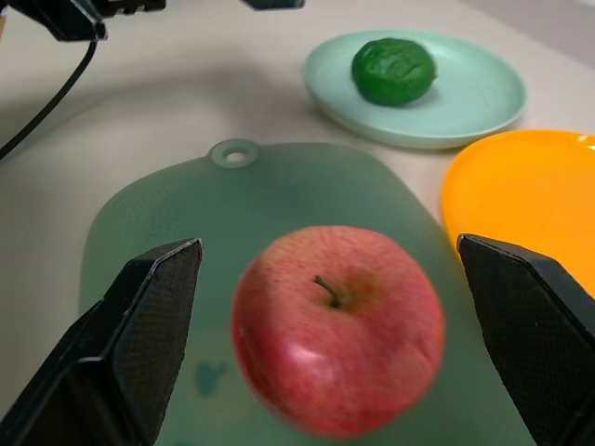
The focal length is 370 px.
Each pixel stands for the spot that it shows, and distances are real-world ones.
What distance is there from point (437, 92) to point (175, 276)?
1.096 feet

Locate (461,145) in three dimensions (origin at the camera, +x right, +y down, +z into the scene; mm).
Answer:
(130, -59, 283)

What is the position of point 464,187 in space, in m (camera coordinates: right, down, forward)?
(0.120, -0.024, 0.257)

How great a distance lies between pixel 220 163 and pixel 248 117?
0.063 metres

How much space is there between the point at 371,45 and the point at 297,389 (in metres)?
0.286

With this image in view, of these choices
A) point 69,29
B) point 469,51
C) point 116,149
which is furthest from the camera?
point 469,51

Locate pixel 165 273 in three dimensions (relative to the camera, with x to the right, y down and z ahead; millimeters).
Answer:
(-26, 11, 76)

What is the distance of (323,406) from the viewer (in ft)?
0.355

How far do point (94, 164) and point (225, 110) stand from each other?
0.115 m

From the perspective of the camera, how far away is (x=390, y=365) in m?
0.112

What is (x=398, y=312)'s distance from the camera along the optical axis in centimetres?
12.3

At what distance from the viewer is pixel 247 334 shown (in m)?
0.124

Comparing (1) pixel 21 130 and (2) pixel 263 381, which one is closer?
(2) pixel 263 381

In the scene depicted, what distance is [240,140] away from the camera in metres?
0.288

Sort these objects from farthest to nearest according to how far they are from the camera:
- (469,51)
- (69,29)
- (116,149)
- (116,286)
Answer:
(469,51) > (116,149) > (69,29) > (116,286)

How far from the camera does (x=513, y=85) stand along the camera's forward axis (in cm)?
32.3

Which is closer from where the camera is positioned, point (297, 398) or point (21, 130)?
point (297, 398)

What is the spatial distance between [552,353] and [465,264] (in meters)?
0.035

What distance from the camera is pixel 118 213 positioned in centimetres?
23.7

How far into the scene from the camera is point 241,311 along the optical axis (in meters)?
0.131

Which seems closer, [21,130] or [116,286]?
[116,286]

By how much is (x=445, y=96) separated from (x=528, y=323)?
1.029 ft

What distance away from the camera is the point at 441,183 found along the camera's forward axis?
263 mm
